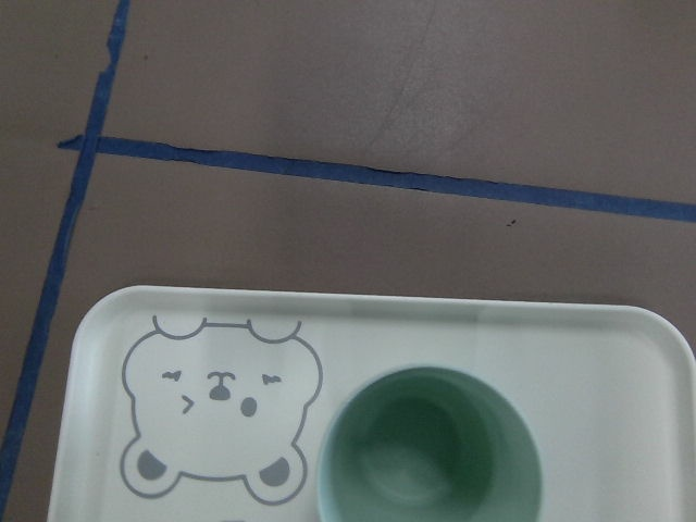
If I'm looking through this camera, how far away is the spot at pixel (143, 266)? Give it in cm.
Close to 27.1 centimetres.
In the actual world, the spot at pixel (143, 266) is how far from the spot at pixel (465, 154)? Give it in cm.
~18.7 centimetres
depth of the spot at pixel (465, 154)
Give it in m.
0.280 metres or so.
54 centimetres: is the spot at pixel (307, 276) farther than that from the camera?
no
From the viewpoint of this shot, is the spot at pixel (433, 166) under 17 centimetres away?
no
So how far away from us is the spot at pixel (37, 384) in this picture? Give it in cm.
Somewhere near 25.9 centimetres.
